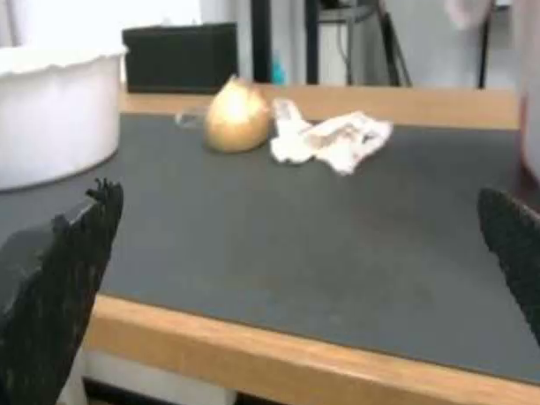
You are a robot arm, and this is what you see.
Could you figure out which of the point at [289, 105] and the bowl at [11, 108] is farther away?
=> That's the point at [289, 105].
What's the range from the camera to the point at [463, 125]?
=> That's 57.5 cm.
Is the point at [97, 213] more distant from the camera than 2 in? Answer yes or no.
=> Yes
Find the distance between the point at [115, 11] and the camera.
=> Its depth is about 99.5 cm.
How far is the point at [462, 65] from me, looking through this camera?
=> 281.2 cm or so.
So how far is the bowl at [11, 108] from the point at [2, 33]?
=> roughly 84.2 cm
